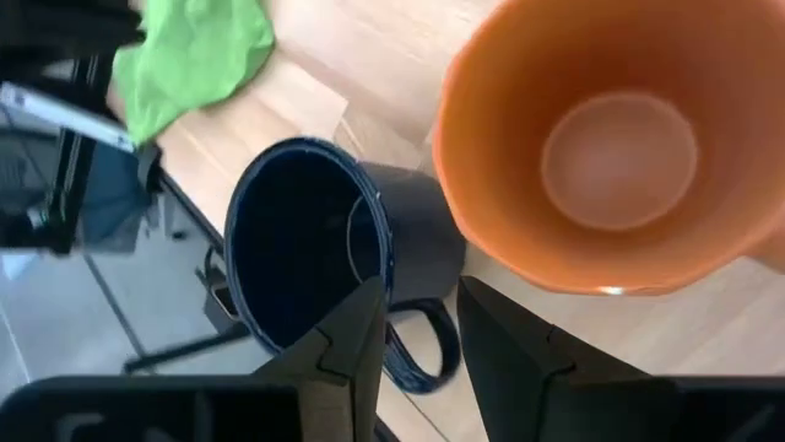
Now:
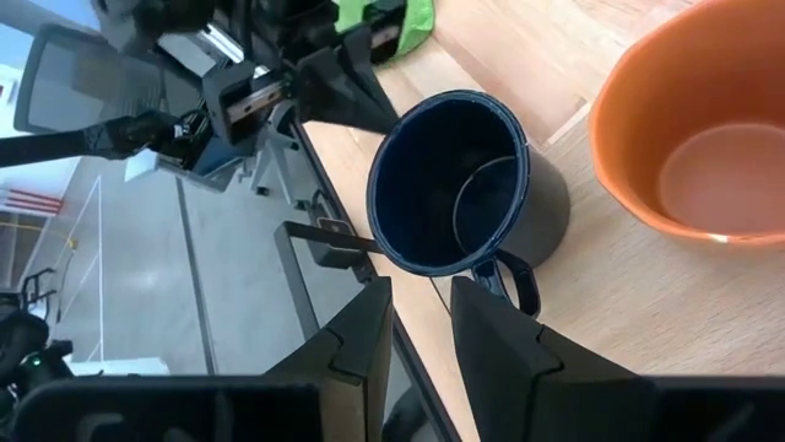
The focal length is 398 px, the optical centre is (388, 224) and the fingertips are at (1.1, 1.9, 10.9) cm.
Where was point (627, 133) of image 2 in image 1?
[483, 132]
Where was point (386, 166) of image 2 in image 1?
[239, 240]
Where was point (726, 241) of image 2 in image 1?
[621, 294]
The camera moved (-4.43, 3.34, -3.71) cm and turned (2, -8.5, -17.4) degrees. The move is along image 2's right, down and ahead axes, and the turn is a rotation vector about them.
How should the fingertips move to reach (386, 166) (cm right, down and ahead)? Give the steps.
Match in image 1: (239, 240)
Lens distortion: small
Without the rotation = (239, 240) rotated by (-2, 8.5, 17.4) degrees = (302, 218)
Disparity in x = 302 − 386 = -84 px
Pixels from centre = 302 − 388 = -86 px
Depth = (focal length × move right − pixels from centre × move ahead) ÷ disparity = (398 × (-4.43) − (-86) × (-3.71)) ÷ (-84) = (-1763.14 − 319.06) ÷ (-84) = -2082.2 ÷ (-84) = 24.8 cm
Right of the camera = (x − centre x) × depth ÷ focal length = (386 − 388) × 24.8 ÷ 398 = -0.1 cm
Down from the camera = (y − centre y) × depth ÷ focal length = (166 − 224) × 24.8 ÷ 398 = -3.6 cm
From the fingertips = (right, down, depth) − fingertips = (-0.1, -3.6, 24.8) − (1.1, 1.9, 10.9) = (-1.2, -5.5, 13.9) cm
Would the fingertips close on that exact spot? no
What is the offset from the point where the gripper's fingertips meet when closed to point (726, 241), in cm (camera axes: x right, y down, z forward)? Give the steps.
Match in image 1: (621, 294)
Lens distortion: small
Without the rotation = (621, 294) rotated by (-2, 8.5, 17.4) degrees = (671, 400)
Disparity in y = 400 − 241 = 159 px
Pixels from centre = 400 − 224 = 176 px
Depth = (focal length × move down − pixels from centre × move ahead) ÷ disparity = (398 × 3.34 − 176 × (-3.71)) ÷ 159 = (1329.32 − (-652.96)) ÷ 159 = 1982.28 ÷ 159 = 12.5 cm
Right of the camera ≈ 10.8 cm
Down from the camera ≈ 0.5 cm
From the fingertips = (right, down, depth) − fingertips = (10.8, 0.5, 12.5) − (1.1, 1.9, 10.9) = (9.7, -1.4, 1.6) cm
Would the fingertips close on that exact spot? no
